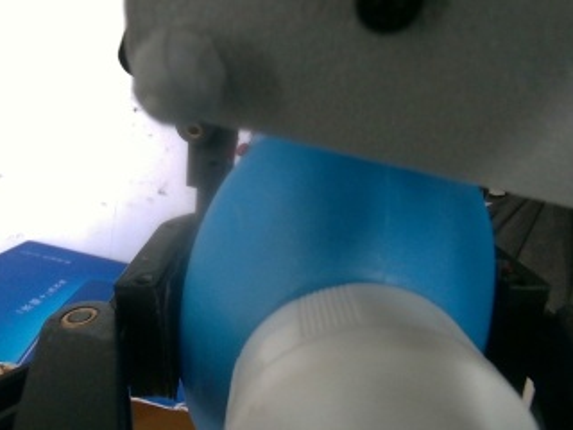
How distant is the point at (x=505, y=357) from the blue bottle at (x=339, y=242), in cm? 4.3 centimeters.
Who's closer to the camera, the point at (x=52, y=199) or the blue bottle at (x=339, y=242)? The blue bottle at (x=339, y=242).
What depth would a depth sensor at the camera report for the point at (x=414, y=258), in cm? 6.8 centimeters.
Given the point at (x=505, y=357) and the point at (x=505, y=201), return the one farther from the camera. The point at (x=505, y=201).
Please tell me the depth of the point at (x=513, y=289) as seen from the camera. I need it in cm. 7.6 centimeters.
Guess how far the point at (x=324, y=224) is from the lens. I need it in cm. 6.7 centimeters.
please estimate depth for the point at (x=446, y=214)
I need it in cm. 7.2 centimeters.
